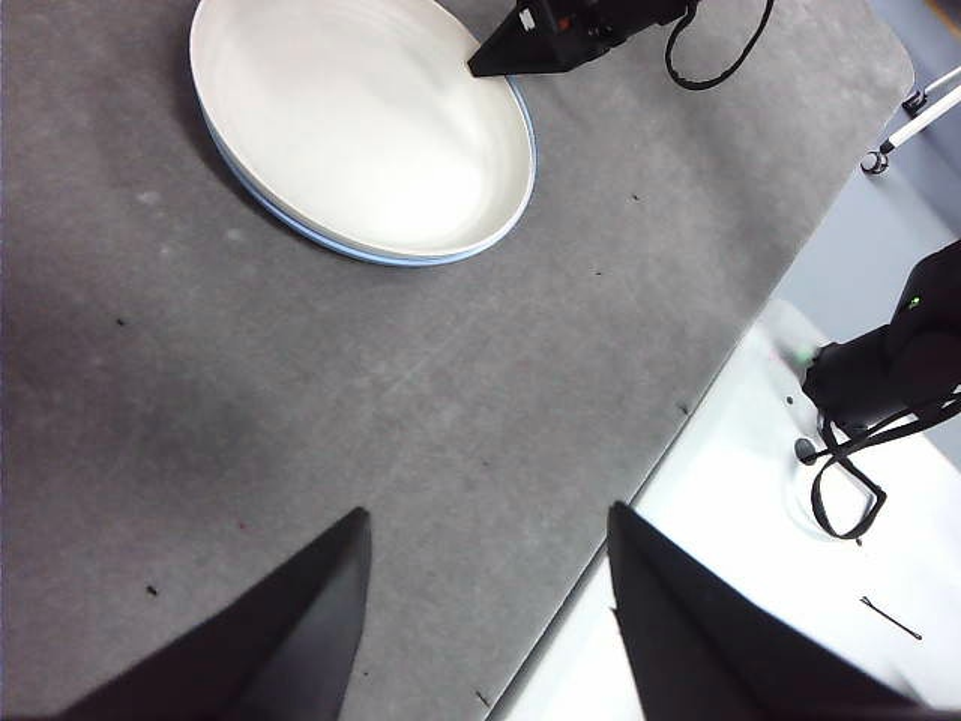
fingertip approach distance the blue plate at (277, 211) ... 25.6 cm
the blue plate at (277, 211) L/R of the jaws ... left
the white plate at (359, 128) side relative to gripper (left/right) ... left
in-hand camera vertical offset from the gripper's centerline to the blue plate at (277, 211) ... 2.0 cm up
TCP to the white plate at (359, 128) along tool axis ... 32.8 cm
